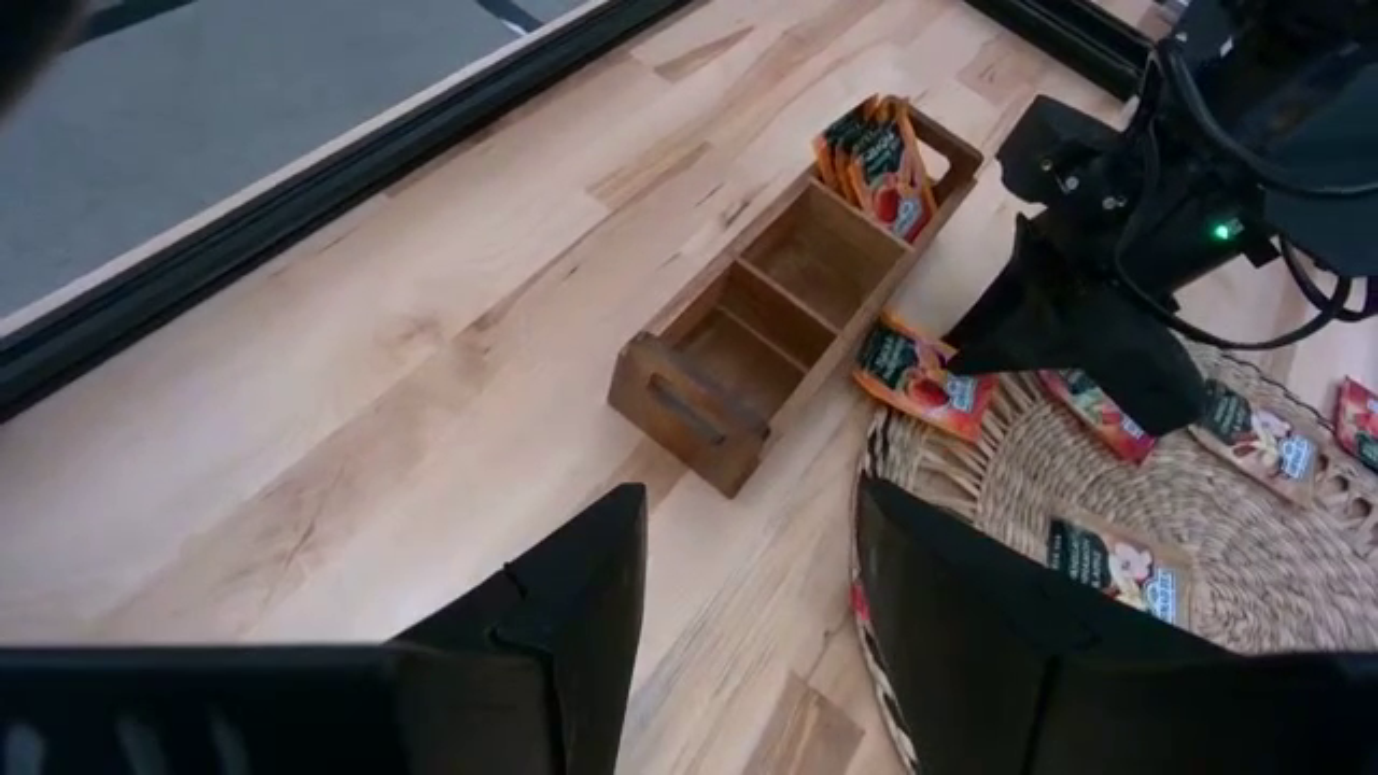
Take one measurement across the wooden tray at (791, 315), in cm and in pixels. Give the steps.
True size ≈ 7.8 cm
Edge pixels: (743, 233), (862, 336)
Size in the image = √((862 − 743)² + (336 − 233)²) = 157 px
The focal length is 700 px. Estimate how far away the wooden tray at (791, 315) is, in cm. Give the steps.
Distance from the camera = focal length × true size / size in the image = 700 × 7.8 / 157 = 34.8 cm
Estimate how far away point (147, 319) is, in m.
0.310
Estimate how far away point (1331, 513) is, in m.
0.401
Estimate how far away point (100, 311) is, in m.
0.301
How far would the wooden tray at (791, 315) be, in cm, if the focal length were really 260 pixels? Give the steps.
Distance from the camera = focal length × true size / size in the image = 260 × 7.8 / 157 = 12.9 cm
